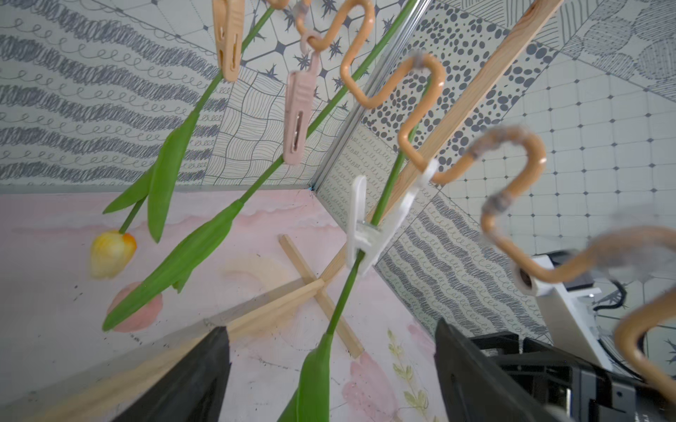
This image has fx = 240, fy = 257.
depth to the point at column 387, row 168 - 0.717 metres
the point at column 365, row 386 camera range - 0.407 metres
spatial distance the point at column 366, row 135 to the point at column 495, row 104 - 0.339 metres
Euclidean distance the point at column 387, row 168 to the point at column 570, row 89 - 0.409 metres
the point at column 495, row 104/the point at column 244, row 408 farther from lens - The point at column 495, row 104
